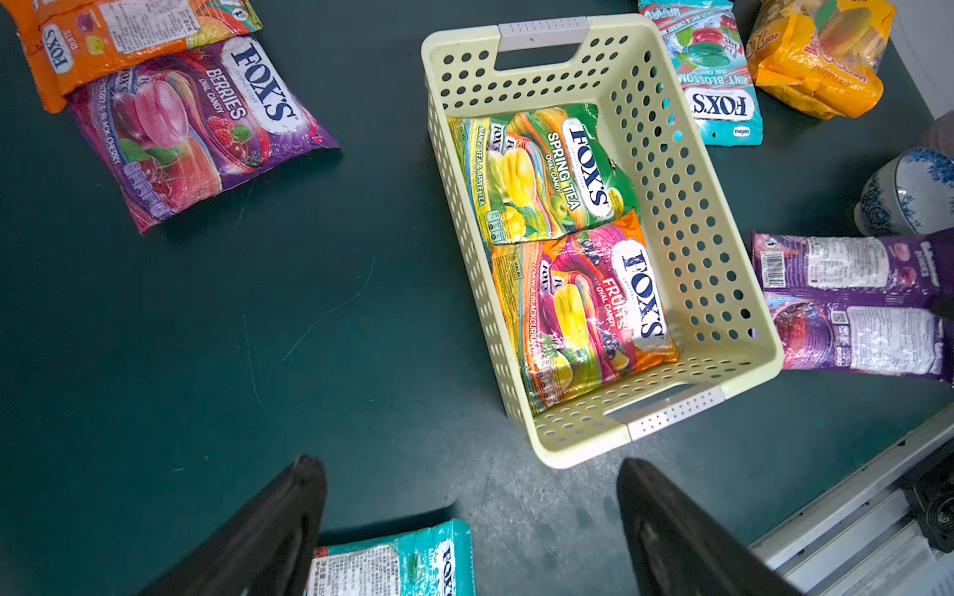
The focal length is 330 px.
Tearing strips off a print of this image starting at its bottom, which of the orange packet near (84, 40) or the teal packet near (419, 563) is torn away first?

the teal packet

Which direction in the picture, right or left, would the orange packet near (84, 40) travel if it were pushed directly toward the gripper?

right

Suppose the teal packet near (419, 563) gets carried past the orange packet near (84, 40) to its far side. Would it go left or right across the image?

left

